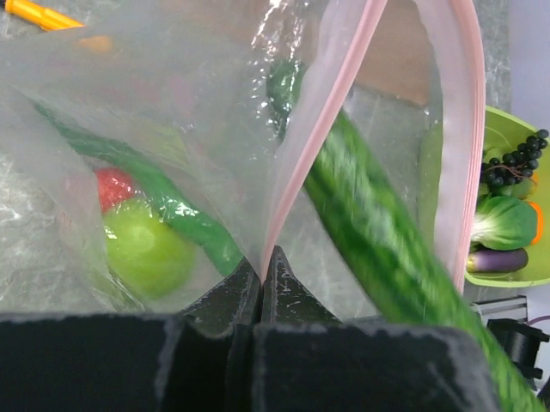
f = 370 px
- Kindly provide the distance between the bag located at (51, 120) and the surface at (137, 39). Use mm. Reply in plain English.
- In the real scene, the bag located at (51, 120) and the surface at (137, 39) are separated by 112 mm, point to point.
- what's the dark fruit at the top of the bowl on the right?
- a bunch of black grapes
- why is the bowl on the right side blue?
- it isn't blue, the bowl is lime green.
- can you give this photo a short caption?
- a gripper at a clear bag of toy produce
